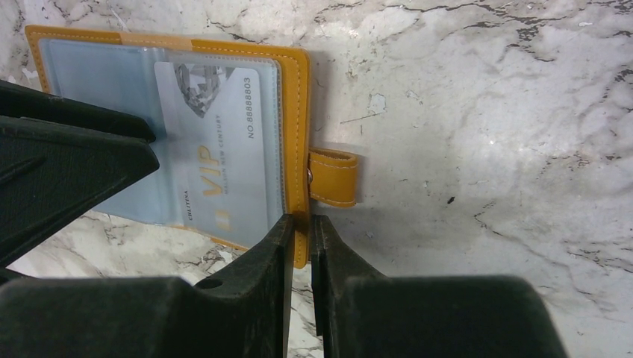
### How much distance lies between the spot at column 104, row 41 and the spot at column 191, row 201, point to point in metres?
0.085 m

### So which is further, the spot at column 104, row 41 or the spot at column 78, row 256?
the spot at column 78, row 256

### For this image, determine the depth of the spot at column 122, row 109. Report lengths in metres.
0.157 m

